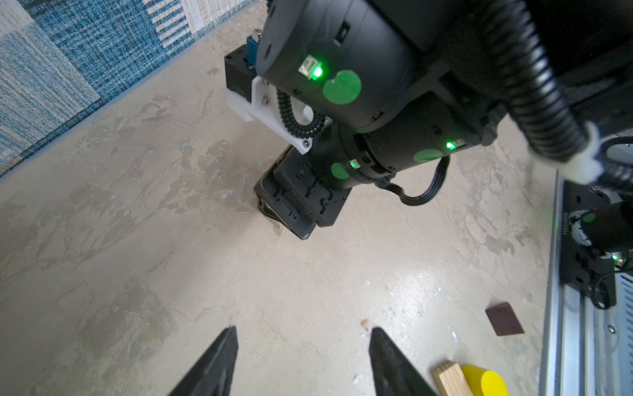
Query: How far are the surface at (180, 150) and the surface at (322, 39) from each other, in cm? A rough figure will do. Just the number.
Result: 33
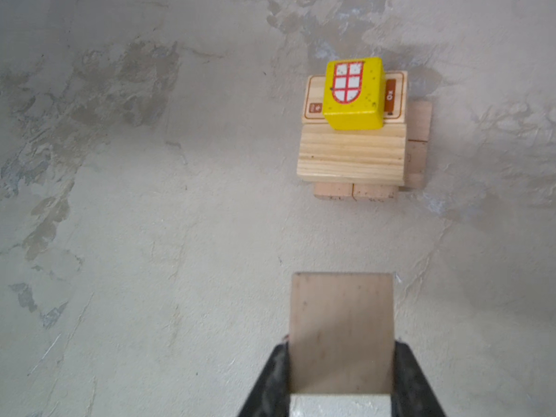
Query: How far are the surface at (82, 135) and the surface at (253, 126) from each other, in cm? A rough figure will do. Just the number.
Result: 18
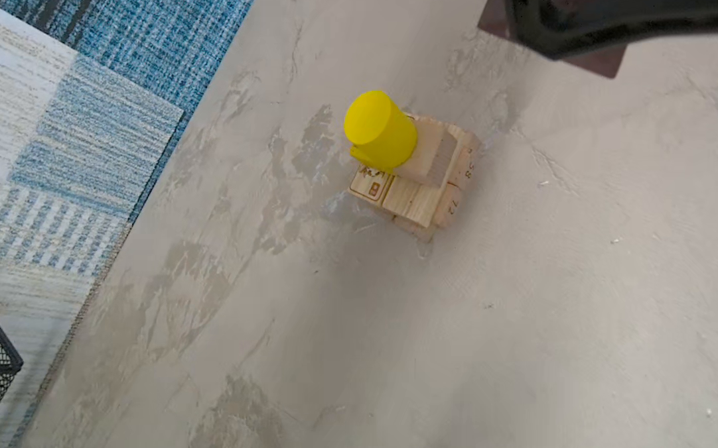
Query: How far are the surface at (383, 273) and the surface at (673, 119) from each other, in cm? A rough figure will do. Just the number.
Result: 20
